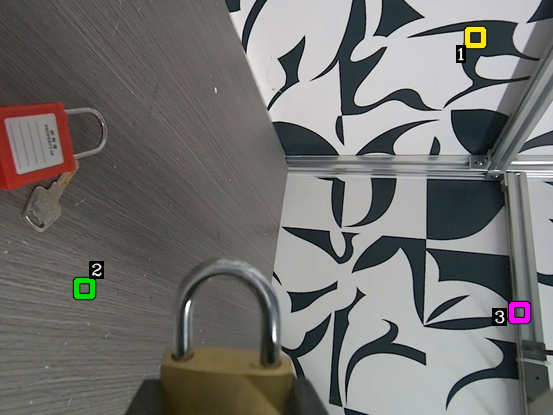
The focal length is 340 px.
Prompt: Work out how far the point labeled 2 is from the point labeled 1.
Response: approx. 0.580 metres

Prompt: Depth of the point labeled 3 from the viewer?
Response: approx. 0.660 metres

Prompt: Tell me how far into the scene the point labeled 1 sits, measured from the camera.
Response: approx. 0.527 metres

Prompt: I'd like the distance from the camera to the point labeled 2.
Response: approx. 0.231 metres

